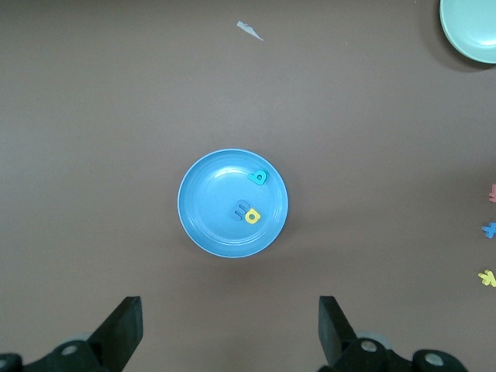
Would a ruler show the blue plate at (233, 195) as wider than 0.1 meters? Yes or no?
yes
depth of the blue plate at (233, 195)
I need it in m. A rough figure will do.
around 0.56 meters
